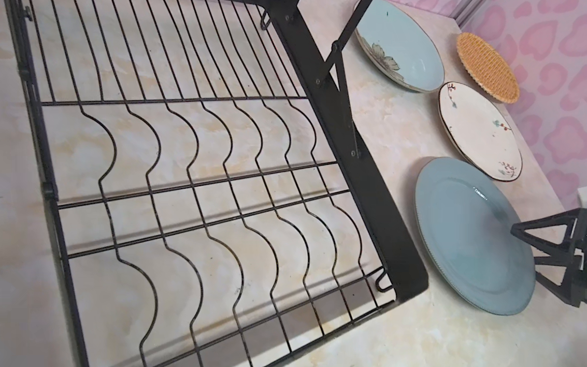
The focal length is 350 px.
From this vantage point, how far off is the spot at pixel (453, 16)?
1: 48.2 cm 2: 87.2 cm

2

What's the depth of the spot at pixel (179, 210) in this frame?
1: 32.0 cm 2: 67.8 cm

1

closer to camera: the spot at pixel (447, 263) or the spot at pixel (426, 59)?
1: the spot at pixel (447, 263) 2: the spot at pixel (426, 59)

1

